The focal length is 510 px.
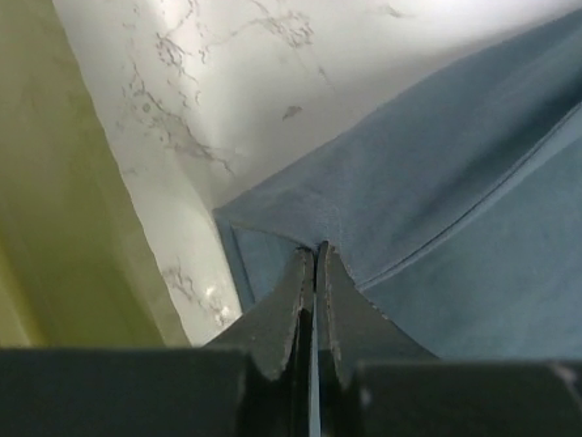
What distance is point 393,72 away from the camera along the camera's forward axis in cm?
27.2

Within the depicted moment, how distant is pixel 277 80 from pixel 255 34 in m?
0.027

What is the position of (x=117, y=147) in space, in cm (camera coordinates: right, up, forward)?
(-9.4, 3.9, 28.1)

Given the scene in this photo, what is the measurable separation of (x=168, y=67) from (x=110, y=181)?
69mm

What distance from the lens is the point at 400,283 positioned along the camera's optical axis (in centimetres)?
28.8

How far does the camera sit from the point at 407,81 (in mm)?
272

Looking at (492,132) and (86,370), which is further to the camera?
(492,132)

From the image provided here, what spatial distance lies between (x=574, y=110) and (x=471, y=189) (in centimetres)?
7.2

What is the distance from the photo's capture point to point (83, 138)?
235 mm

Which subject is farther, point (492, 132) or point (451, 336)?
point (451, 336)

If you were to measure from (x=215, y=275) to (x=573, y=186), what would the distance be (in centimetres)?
20.8

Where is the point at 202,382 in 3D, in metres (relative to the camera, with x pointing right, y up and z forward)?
(-0.006, -0.010, 0.034)

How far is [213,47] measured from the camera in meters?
0.272

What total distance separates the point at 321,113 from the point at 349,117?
0.052 ft

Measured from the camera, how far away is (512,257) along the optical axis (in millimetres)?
286

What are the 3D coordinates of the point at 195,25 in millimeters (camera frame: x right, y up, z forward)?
(-51, 103, 270)

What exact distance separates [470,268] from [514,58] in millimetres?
119

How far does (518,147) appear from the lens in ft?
0.879

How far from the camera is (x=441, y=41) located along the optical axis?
10.56 inches

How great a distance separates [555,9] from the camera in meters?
0.264
